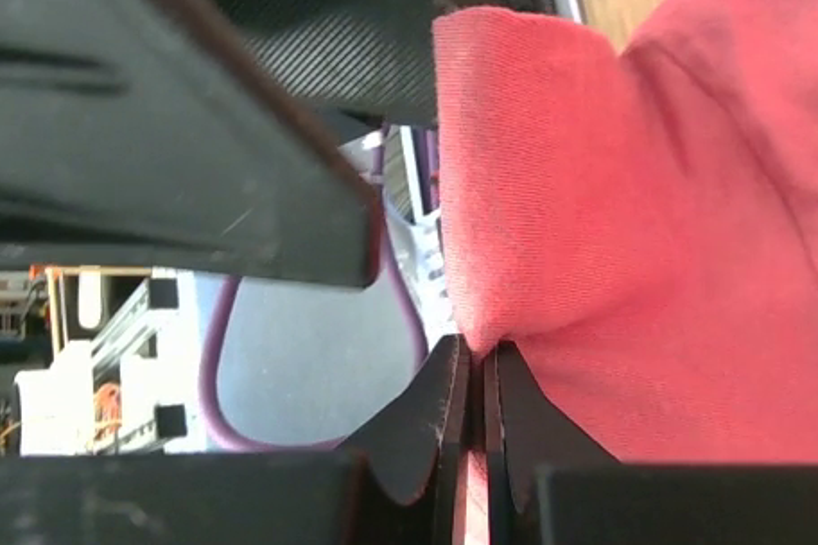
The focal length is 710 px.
Q1. How far is the cloth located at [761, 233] from the end effector fingertips, in inches?
A1. ~3.9 inches

